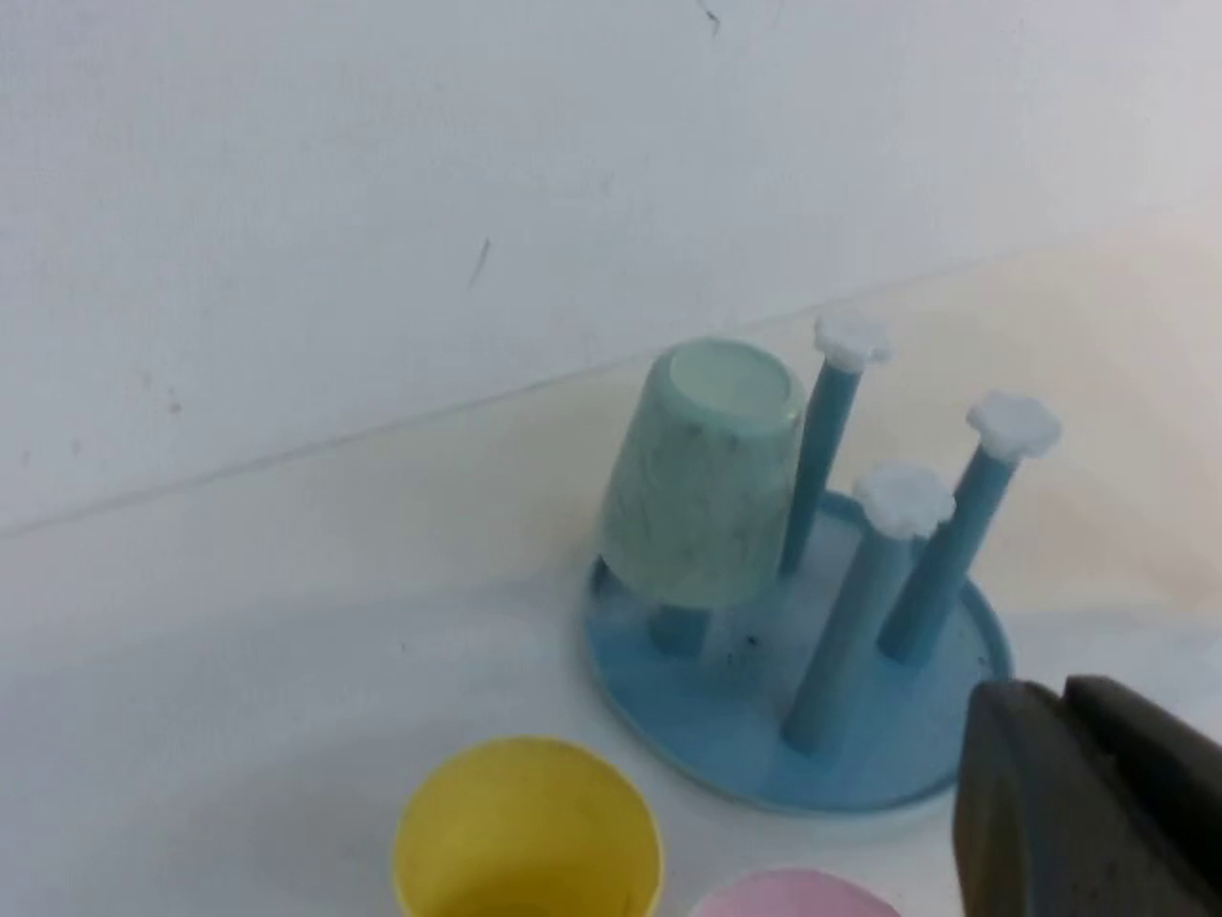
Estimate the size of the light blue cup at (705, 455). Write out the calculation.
Real span ≈ 10.7 cm
Edges: (678, 607), (726, 340)
Span in the image = √((726 − 678)² + (607 − 340)²) = 271 px
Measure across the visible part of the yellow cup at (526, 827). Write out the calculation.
Real span ≈ 7.7 cm
Edges: (400, 827), (655, 827)
Span in the image = 655 − 400 = 255 px
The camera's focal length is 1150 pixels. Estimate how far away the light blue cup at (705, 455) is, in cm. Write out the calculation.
Distance from the camera = focal length × real span / span in the image = 1150 × 10.7 / 271 = 45.4 cm
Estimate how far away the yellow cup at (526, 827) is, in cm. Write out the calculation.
Distance from the camera = focal length × real span / span in the image = 1150 × 7.7 / 255 = 34.7 cm
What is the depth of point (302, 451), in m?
0.589
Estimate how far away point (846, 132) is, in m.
0.656
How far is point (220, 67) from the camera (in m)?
0.448
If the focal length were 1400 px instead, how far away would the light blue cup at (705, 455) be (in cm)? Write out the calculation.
Distance from the camera = focal length × real span / span in the image = 1400 × 10.7 / 271 = 55.3 cm
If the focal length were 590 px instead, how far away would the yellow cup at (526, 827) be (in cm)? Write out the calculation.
Distance from the camera = focal length × real span / span in the image = 590 × 7.7 / 255 = 17.8 cm
